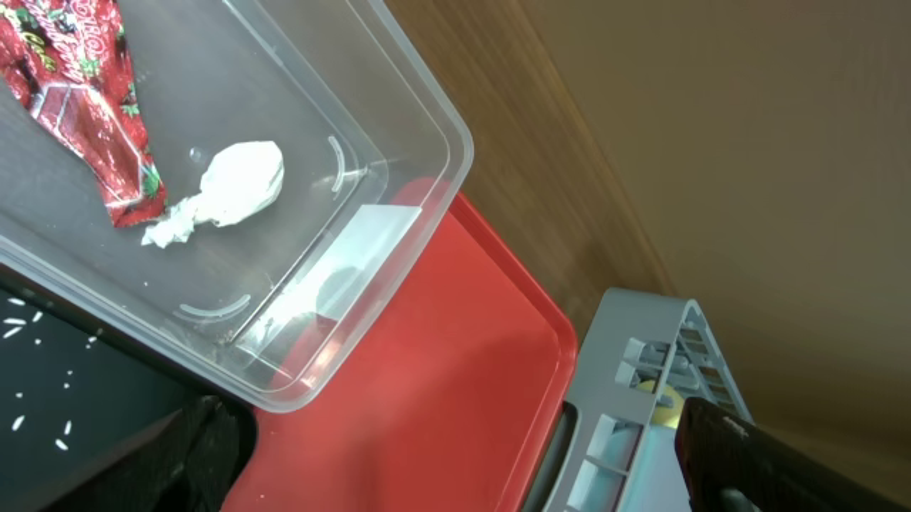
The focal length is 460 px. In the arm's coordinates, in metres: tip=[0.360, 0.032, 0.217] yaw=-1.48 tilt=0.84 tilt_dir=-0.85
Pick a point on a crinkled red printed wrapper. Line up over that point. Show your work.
Crinkled red printed wrapper: pixel (64, 56)
Spot straight below the gripper: (186, 312)
Offset right in the picture ~ -0.055 m
Offset up in the picture ~ 0.124 m
Picture right, in the arm's axes = (cos(yaw), sin(yaw)) = (cos(-1.48), sin(-1.48)) = (0.091, -0.996)
Picture up, in the arm's axes = (-sin(yaw), cos(yaw)) = (0.996, 0.091)
Move = offset right * picture right + offset up * picture up = -0.055 * (0.091, -0.996) + 0.124 * (0.996, 0.091) = (0.118, 0.066) m
Target = tip + move = (0.360, 0.032) + (0.118, 0.066) = (0.478, 0.098) m
Distance to move = sqrt(0.118**2 + 0.066**2) = 0.135 m
Lined up to begin with (within 0.02 m)? 0.135 >= 0.02, so no
